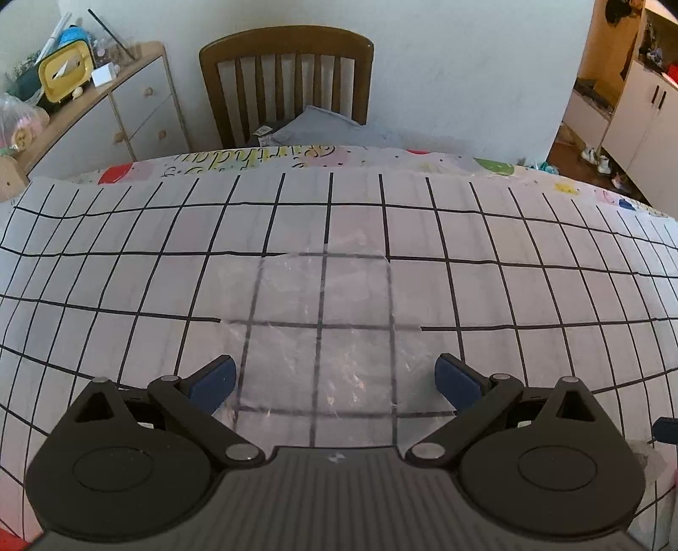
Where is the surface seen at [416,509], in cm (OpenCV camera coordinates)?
(1.3, 3.6, 4.0)

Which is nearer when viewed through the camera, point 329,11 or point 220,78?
point 329,11

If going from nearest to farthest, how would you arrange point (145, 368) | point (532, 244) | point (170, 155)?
1. point (145, 368)
2. point (532, 244)
3. point (170, 155)

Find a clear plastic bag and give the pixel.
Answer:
(322, 326)

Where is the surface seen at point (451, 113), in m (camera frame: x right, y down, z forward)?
(0.360, -0.528, 0.848)

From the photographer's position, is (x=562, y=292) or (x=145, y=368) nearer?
(x=145, y=368)

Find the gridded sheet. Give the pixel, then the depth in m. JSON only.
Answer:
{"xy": [127, 276], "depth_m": 0.187}

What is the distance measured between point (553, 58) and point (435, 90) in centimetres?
43.9

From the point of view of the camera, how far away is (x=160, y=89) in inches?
25.74

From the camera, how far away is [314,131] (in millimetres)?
661

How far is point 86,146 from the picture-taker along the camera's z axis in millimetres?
418

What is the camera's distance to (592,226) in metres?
0.218

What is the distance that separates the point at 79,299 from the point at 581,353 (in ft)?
1.130

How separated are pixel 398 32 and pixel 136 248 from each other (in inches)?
33.27

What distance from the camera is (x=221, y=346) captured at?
0.161m

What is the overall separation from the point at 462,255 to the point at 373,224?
63 millimetres

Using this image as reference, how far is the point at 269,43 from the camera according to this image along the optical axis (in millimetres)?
601

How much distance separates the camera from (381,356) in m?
0.159

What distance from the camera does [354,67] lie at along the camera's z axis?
0.604 m
